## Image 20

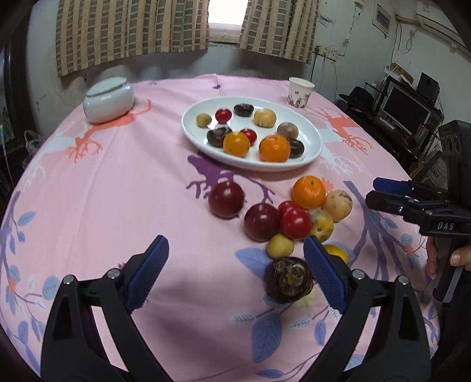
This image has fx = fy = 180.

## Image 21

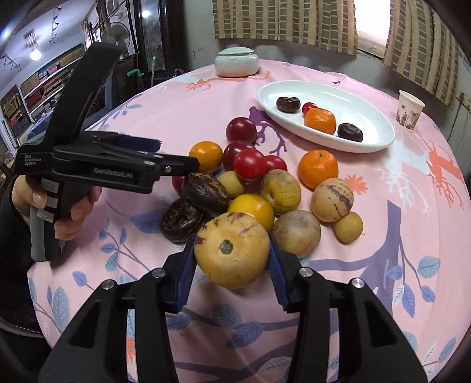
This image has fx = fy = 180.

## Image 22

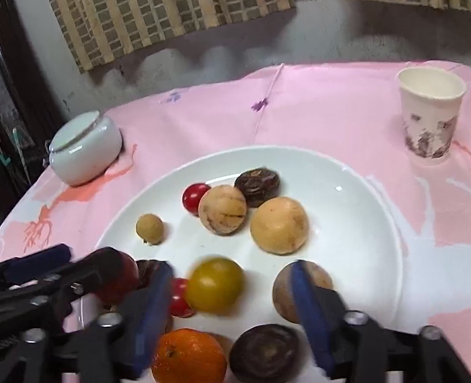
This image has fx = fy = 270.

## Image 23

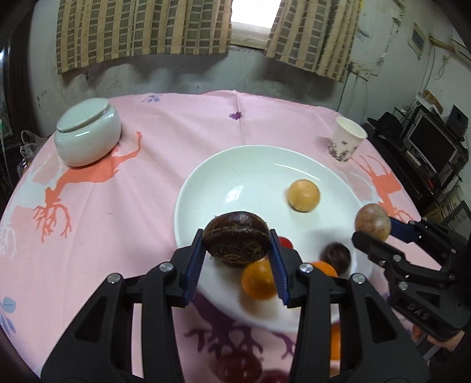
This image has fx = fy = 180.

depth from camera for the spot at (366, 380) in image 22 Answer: 1.9 inches.
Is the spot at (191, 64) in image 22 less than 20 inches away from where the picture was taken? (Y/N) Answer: N.
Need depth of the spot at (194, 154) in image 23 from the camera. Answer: 10.9 inches.
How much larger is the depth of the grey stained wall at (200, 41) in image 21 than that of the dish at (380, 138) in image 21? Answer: 33.3 inches.
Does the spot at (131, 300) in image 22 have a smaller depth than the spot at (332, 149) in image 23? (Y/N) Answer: Y.
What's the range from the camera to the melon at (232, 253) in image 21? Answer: 3.6 inches.
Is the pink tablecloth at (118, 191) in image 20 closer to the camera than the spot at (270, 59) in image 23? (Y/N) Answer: Y.
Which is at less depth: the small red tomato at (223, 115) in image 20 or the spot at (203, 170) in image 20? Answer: The spot at (203, 170) in image 20.
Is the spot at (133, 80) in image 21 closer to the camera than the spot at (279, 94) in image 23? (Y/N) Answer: N.
